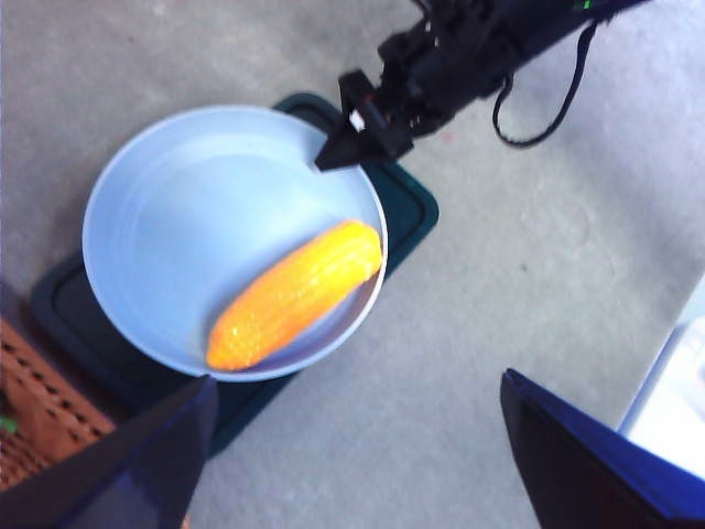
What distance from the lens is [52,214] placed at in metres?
0.355

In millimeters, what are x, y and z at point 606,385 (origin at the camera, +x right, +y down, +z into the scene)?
(193, 94, 395)

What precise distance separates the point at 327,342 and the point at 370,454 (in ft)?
0.274

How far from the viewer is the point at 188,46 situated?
42.9cm

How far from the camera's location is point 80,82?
1.302 feet

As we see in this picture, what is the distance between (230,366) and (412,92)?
206 millimetres

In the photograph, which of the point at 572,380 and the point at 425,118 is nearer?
the point at 425,118

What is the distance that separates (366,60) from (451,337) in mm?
266

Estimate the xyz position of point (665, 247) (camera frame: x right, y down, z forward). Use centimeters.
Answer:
(27.6, -1.6, 45.6)

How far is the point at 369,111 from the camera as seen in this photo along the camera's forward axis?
330 millimetres

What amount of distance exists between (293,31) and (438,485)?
0.398m

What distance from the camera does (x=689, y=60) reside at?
0.556m

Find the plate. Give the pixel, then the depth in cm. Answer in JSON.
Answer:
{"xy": [188, 211], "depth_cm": 36.9}

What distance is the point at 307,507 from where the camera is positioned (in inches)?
12.59

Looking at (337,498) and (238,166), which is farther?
(238,166)

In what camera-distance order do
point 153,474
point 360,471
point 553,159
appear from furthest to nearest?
1. point 553,159
2. point 360,471
3. point 153,474

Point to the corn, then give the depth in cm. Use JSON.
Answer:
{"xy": [299, 291], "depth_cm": 32.0}

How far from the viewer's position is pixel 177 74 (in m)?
0.418

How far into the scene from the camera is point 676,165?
0.495 m
